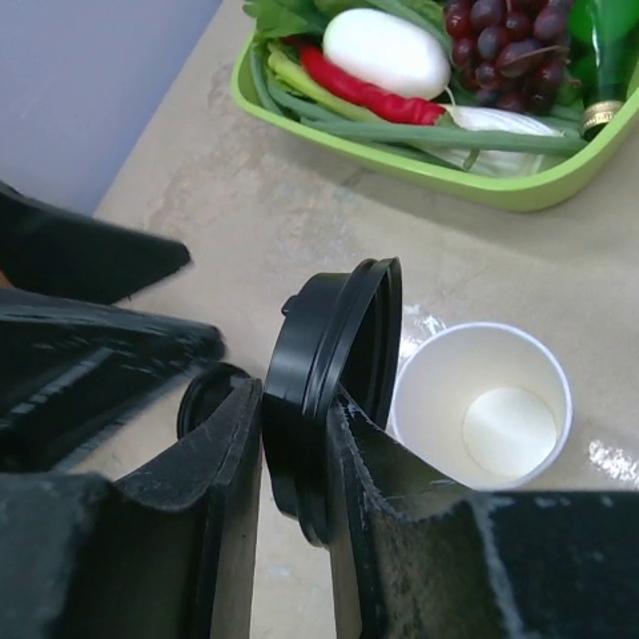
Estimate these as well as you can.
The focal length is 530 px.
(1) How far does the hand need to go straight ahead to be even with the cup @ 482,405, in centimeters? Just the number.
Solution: 11.2
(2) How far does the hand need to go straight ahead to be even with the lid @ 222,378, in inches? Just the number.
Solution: 7.3
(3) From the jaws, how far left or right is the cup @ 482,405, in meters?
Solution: 0.132 right
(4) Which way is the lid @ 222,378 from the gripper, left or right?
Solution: left
